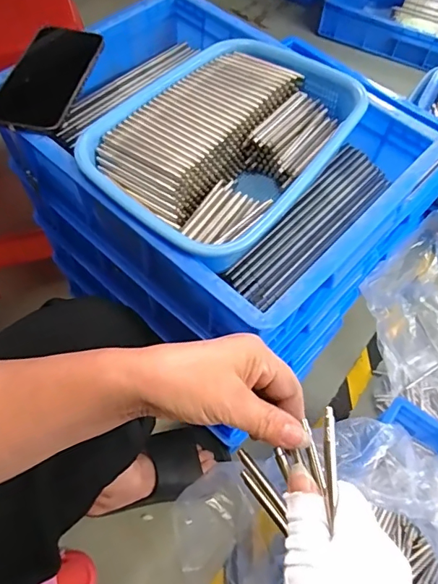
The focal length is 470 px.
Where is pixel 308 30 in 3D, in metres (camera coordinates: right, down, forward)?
(0.283, -0.833, 1.458)

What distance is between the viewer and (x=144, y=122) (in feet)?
1.549

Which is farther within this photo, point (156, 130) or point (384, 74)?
point (384, 74)

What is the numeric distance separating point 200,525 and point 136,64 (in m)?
0.679

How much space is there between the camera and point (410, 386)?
847 millimetres

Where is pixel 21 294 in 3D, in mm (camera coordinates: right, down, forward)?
(-379, 3, 896)

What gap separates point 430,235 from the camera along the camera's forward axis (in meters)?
0.960

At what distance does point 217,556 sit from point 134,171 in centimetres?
58.3

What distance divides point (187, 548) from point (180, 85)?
2.130 ft

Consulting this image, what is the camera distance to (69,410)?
0.313m

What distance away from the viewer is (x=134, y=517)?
754 millimetres

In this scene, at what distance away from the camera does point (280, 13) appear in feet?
4.973

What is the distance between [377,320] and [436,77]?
0.495 m

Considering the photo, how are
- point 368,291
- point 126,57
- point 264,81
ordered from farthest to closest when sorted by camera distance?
point 368,291 → point 126,57 → point 264,81

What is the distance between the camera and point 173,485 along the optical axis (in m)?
0.702

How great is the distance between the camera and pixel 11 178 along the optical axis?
1.101 meters

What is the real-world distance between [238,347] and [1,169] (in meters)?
0.985

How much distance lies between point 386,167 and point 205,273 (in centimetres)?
28.8

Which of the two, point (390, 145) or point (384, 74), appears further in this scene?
point (384, 74)

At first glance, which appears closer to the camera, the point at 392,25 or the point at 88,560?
the point at 88,560

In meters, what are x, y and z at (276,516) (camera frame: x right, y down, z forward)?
(0.037, 0.144, 0.308)

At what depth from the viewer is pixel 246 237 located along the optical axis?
391 mm

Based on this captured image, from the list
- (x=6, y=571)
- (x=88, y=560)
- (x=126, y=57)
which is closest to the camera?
(x=6, y=571)
